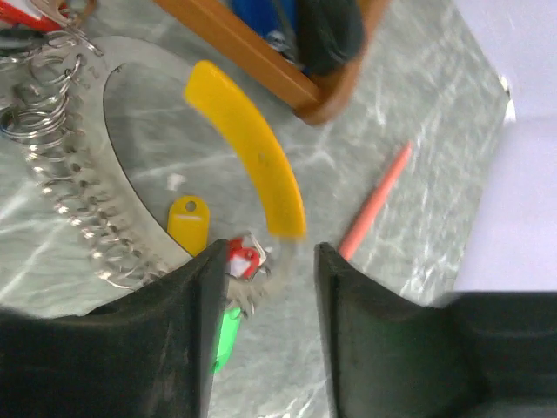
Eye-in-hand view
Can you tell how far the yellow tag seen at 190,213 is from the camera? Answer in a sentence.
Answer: It's roughly 7.4 inches from the lens.
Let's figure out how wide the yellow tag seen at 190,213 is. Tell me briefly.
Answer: Close to 0.9 inches.
